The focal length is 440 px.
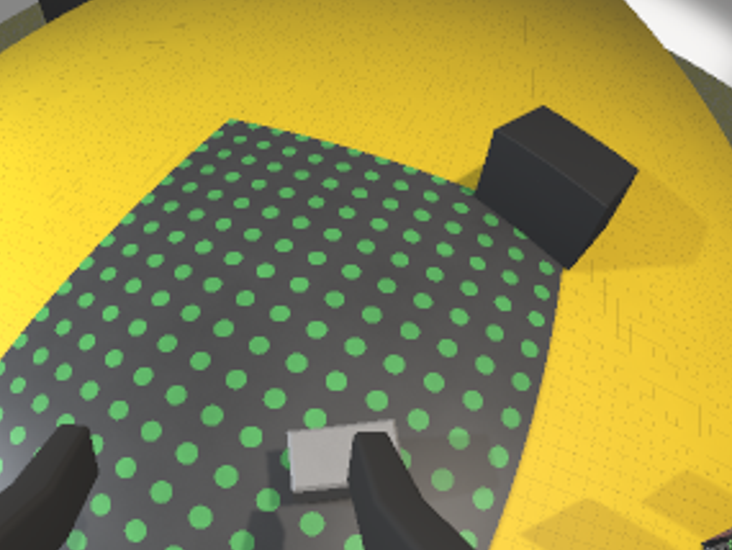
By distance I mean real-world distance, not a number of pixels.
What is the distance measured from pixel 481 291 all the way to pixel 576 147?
11.2 centimetres

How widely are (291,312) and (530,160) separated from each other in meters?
0.159

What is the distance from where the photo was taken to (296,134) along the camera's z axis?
0.315 m

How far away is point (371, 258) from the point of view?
0.244 m

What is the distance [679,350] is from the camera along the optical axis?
234 millimetres

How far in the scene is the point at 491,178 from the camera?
0.268 metres

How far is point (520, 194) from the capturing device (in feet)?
0.845

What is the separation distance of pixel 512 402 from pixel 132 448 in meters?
0.176

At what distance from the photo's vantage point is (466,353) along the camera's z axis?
21.2 cm

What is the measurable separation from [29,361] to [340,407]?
16.4 cm

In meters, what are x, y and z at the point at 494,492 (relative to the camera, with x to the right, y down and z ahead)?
(0.059, 0.089, 0.170)

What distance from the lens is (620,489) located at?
17.7 cm

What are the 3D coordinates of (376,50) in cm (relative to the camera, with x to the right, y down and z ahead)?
(2.1, -24.0, 43.7)

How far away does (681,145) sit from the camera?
41.8 centimetres

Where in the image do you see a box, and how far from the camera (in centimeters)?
[553,183], 23.6 centimeters

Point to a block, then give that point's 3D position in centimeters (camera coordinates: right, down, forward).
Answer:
(327, 458), at (-1.2, 6.5, 14.8)
